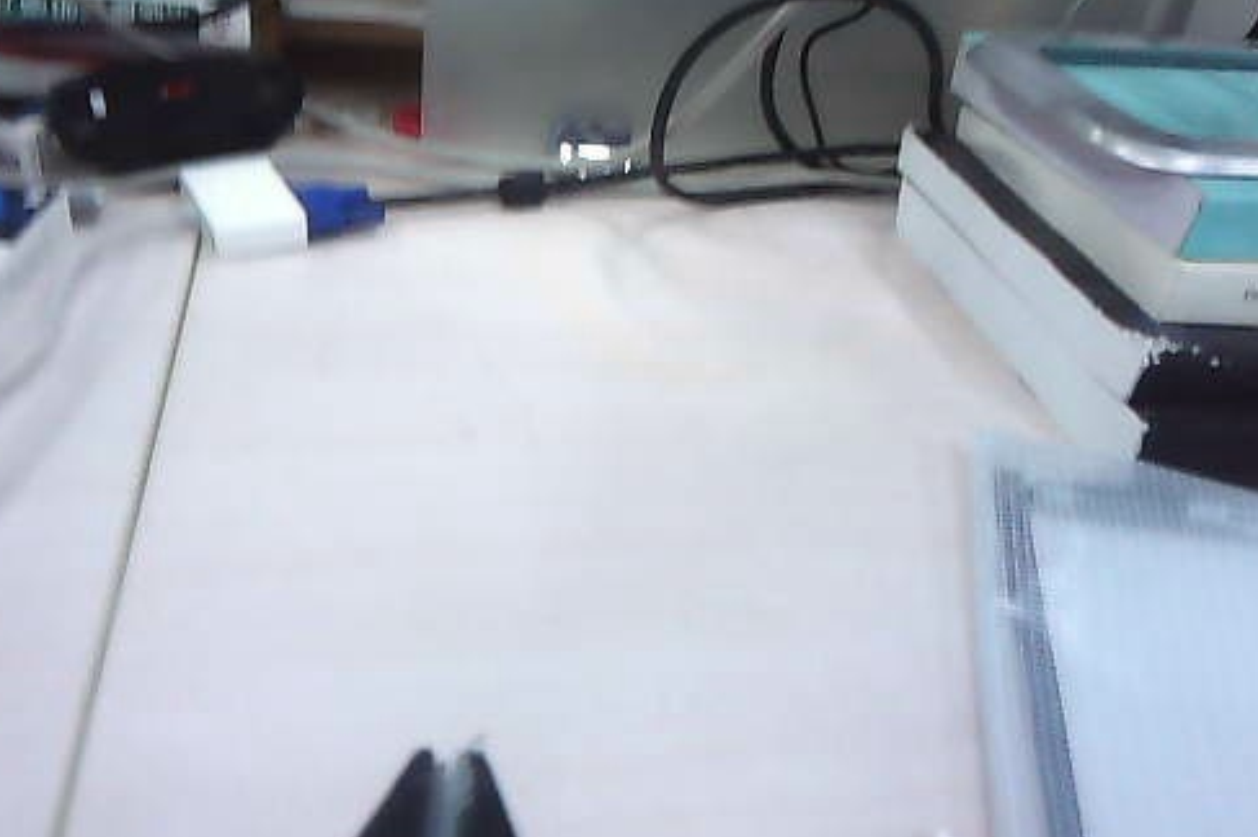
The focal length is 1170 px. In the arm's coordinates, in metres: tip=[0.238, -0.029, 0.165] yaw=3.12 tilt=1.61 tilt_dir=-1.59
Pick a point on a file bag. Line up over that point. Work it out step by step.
File bag: at (1202, 711)
Spot straight below the gripper: below the picture
Gap right in the picture ≈ 0.185 m
Gap up in the picture ≈ 0.166 m
Picture right, in the arm's axes = (cos(yaw), sin(yaw)) = (cos(3.12), sin(3.12)) = (-1.000, 0.022)
Picture up, in the arm's axes = (-sin(yaw), cos(yaw)) = (-0.022, -1.000)
Move = gap right × picture right + gap up × picture up = 0.185 × (-1.000, 0.022) + 0.166 × (-0.022, -1.000) = (-0.189, -0.162) m
Target = tip + move = (0.238, -0.029) + (-0.189, -0.162) = (0.049, -0.191) m
Length of the move = √((-0.189)² + (-0.162)²) = 0.249 m
Lined up before the move (within 0.02 m)? 0.249 ≥ 0.02, so no
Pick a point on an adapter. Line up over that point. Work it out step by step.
Adapter: at (254, 205)
Spot straight below the gripper: below the picture
Gap right in the picture ≈ -0.116 m
Gap up in the picture ≈ 0.387 m
Picture right, in the arm's axes = (cos(yaw), sin(yaw)) = (cos(3.12), sin(3.12)) = (-1.000, 0.022)
Picture up, in the arm's axes = (-sin(yaw), cos(yaw)) = (-0.022, -1.000)
Move = gap right × picture right + gap up × picture up = -0.116 × (-1.000, 0.022) + 0.387 × (-0.022, -1.000) = (0.107, -0.390) m
Target = tip + move = (0.238, -0.029) + (0.107, -0.390) = (0.345, -0.419) m
Length of the move = √(0.107² + (-0.390)²) = 0.404 m
Lined up before the move (within 0.02 m)? 0.404 ≥ 0.02, so no
